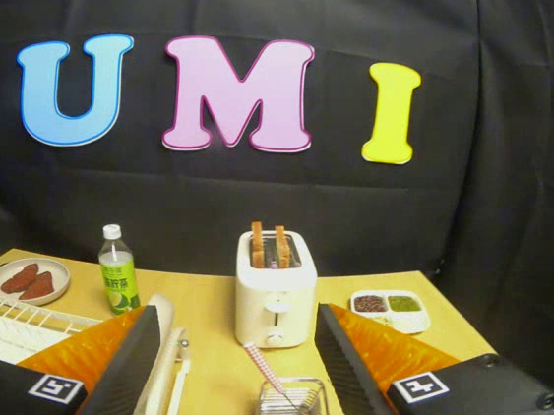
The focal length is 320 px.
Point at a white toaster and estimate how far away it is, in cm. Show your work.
Pixel: (273, 288)
Edge pixels: (235, 289), (315, 289)
Size in pixels = 315 - 235 = 80 px
Physical size ≈ 11.3 cm
Distance from the camera = focal length · physical size / size in pixels = 320 · 11.3 / 80 = 45.2 cm
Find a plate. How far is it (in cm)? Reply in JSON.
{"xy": [50, 266], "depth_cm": 63.2}
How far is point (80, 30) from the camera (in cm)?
63.6
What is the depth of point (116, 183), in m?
0.72
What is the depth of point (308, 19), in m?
0.70
